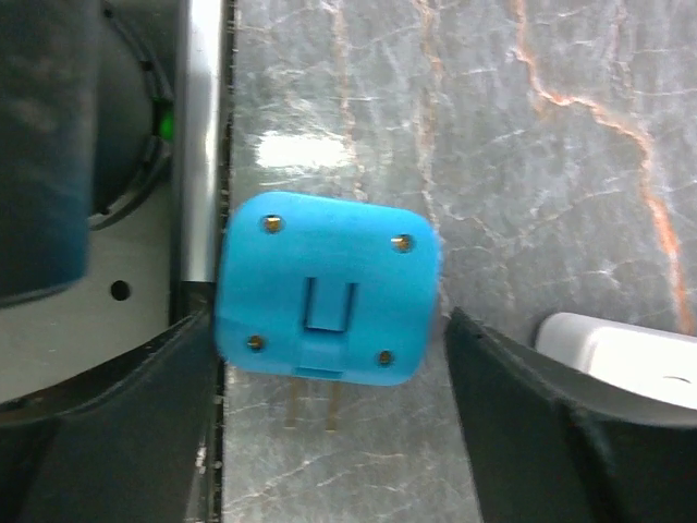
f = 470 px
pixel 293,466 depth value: 16.3 cm
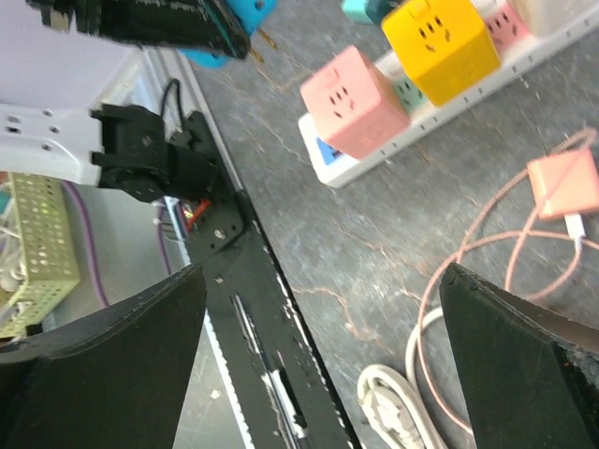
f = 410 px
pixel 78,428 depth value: 7.5 cm
